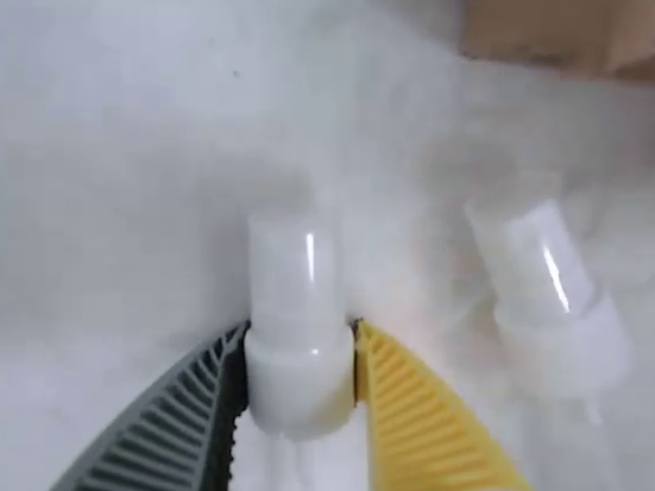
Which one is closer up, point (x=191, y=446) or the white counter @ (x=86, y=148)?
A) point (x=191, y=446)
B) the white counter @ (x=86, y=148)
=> A
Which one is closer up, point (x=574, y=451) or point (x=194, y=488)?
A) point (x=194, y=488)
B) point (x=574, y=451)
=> A
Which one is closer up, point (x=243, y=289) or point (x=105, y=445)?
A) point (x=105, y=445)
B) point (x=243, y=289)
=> A
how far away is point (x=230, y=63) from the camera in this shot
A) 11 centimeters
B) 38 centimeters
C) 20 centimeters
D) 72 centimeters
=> A
